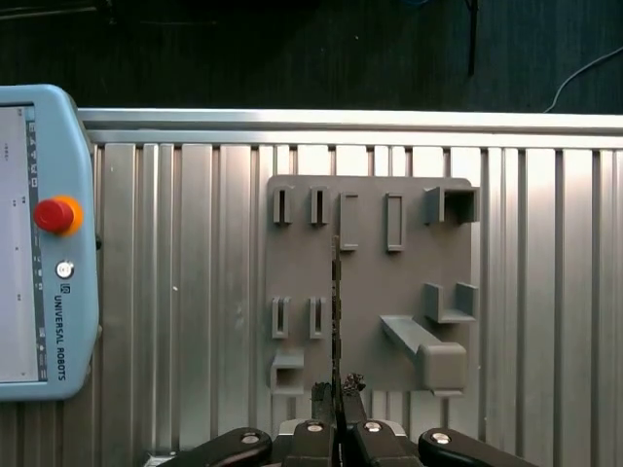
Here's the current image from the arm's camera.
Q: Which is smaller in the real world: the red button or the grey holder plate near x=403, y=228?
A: red button
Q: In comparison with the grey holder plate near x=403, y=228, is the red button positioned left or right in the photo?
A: left
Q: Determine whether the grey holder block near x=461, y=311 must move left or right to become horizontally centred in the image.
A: left
